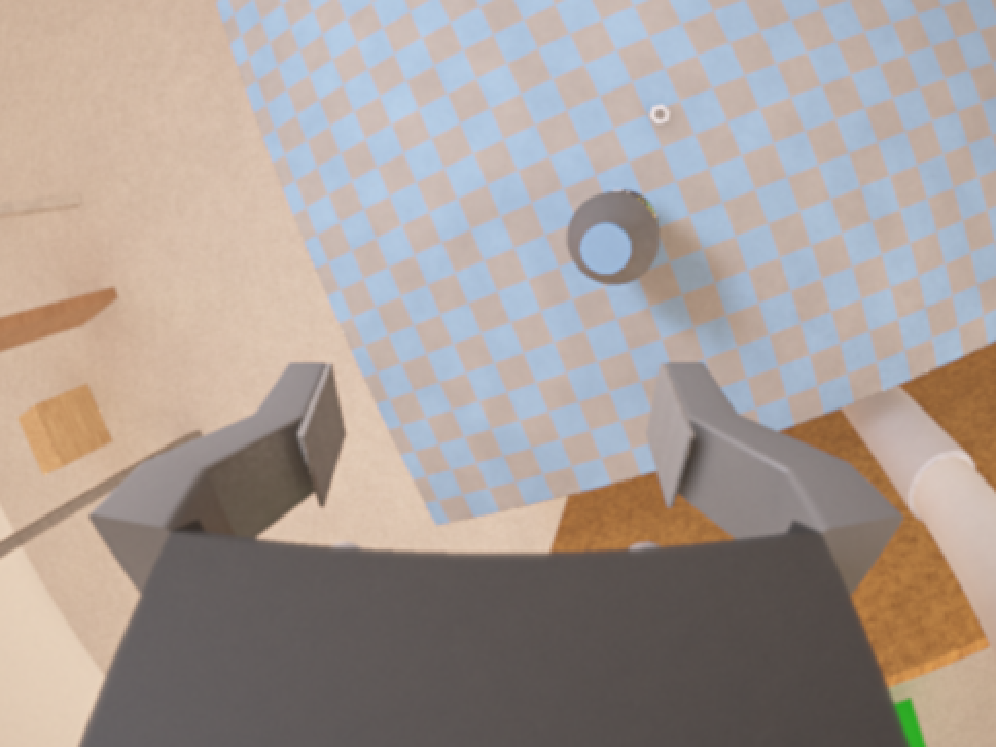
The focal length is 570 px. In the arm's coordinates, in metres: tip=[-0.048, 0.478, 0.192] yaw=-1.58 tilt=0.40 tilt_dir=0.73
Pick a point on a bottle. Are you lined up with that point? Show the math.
Bottle: pixel (612, 239)
Spot straight below the gripper: (603, 255)
Error right in the image ≈ 0.005 m
Error up in the image ≈ 0.010 m
Image right, in the arm's axes = (cos(yaw), sin(yaw)) = (cos(-1.58), sin(-1.58)) = (-0.009, -1.000)
Image up, in the arm's axes = (-sin(yaw), cos(yaw)) = (1.000, -0.009)
Move = error right × image right + error up × image up = 0.005 × (-0.009, -1.000) + 0.010 × (1.000, -0.009) = (0.010, -0.005) m
Goal = tip + move = (-0.048, 0.478) + (0.010, -0.005) = (-0.038, 0.473) m
Distance to move = √(0.010² + (-0.005)²) = 0.011 m
Lined up (within 0.02 m)? 0.011 < 0.02, so yes
